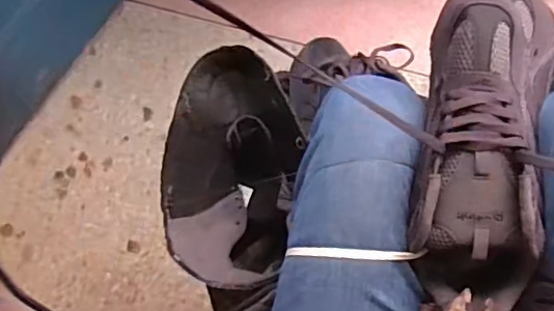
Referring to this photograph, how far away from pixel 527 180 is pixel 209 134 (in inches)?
13.36

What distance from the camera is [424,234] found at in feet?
1.346

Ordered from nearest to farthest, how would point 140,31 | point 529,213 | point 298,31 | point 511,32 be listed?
point 529,213, point 511,32, point 298,31, point 140,31

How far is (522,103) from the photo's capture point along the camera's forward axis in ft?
1.442

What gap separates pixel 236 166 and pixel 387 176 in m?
0.240

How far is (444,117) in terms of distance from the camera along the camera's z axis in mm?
422

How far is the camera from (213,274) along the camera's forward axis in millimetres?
587

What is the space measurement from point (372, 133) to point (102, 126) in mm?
692

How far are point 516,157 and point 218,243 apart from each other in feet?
1.066

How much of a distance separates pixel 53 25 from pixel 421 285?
0.770 metres

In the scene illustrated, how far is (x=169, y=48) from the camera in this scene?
1.020 meters

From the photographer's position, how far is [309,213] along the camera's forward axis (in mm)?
474

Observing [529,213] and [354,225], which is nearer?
[529,213]

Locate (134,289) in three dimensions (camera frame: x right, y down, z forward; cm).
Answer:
(-23.1, 22.3, 99.2)

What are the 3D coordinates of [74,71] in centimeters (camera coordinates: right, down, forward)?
(-34.1, -14.3, 106.5)

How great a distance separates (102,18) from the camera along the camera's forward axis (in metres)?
1.054

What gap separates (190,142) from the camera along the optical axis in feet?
2.009

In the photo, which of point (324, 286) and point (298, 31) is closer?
point (324, 286)

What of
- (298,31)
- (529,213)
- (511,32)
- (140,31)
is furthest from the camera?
(140,31)

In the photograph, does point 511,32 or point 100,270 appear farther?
point 100,270

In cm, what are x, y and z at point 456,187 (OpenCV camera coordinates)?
(13.3, 2.3, 41.2)

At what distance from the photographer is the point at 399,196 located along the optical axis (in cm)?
44.4

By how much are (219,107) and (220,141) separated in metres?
0.037
